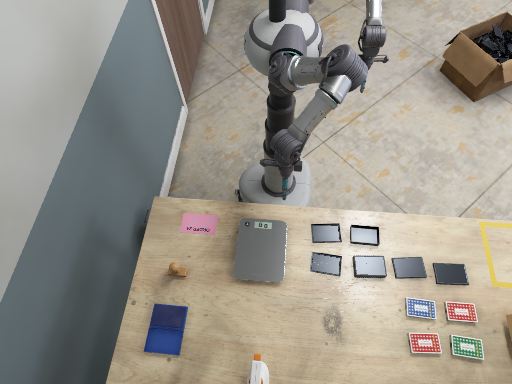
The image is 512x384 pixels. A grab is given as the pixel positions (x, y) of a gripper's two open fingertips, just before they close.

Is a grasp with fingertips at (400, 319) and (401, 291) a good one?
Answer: No

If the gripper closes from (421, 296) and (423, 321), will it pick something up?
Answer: Yes

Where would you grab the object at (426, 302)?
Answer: [[419, 295], [421, 322]]

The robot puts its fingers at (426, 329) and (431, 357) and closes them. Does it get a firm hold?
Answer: Yes

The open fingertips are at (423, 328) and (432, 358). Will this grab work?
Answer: Yes

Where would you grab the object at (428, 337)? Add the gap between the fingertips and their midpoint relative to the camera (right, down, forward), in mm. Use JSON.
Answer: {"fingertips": [[422, 328], [427, 358]], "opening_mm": 81, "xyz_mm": [504, 451, 1077]}

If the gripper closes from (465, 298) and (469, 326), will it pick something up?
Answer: Yes

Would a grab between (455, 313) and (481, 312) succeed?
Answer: No

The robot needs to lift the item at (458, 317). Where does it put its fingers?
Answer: [[457, 299], [460, 325]]

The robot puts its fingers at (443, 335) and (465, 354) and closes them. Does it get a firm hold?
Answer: No

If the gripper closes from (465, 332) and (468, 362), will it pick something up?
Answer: Yes

